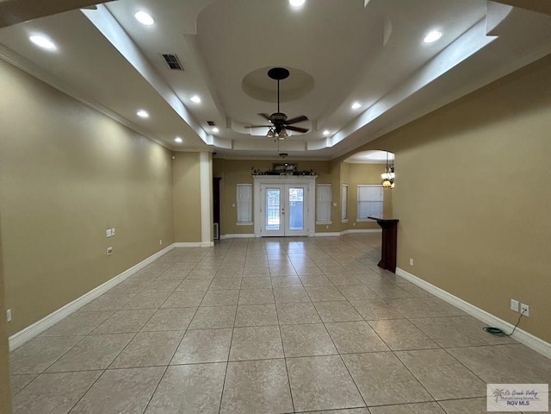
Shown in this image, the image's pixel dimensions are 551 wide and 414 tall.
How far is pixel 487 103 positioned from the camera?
8.88 feet

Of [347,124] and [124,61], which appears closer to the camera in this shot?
[124,61]

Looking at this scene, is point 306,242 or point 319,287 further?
point 306,242

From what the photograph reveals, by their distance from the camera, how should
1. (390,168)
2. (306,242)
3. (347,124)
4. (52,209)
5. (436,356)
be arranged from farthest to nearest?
(390,168) → (306,242) → (347,124) → (52,209) → (436,356)

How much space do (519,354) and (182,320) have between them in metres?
3.51

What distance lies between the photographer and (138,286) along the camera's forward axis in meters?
3.87

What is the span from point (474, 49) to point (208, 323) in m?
4.02

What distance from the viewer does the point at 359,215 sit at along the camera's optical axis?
9398 mm

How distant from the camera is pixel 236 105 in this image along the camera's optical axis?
445cm

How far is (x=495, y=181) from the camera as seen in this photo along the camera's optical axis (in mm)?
2641

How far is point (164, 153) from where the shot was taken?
19.8 feet

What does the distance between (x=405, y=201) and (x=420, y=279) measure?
4.59 feet

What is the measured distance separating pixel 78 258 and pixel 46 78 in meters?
2.21

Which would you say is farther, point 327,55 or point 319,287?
point 319,287

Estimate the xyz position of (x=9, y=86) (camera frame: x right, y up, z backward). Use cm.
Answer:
(-259, 117, -224)

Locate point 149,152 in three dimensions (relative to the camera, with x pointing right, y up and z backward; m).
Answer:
(-2.85, 1.23, -5.18)

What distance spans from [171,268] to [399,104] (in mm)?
5141

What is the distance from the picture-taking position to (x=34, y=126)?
248 centimetres

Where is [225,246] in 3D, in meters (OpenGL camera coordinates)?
(-1.52, -1.21, -7.06)

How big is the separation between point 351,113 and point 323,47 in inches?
82.7

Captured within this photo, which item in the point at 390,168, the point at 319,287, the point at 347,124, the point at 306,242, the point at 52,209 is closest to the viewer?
the point at 52,209

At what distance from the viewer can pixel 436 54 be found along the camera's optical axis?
2.62 metres

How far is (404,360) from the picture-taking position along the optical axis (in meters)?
2.10
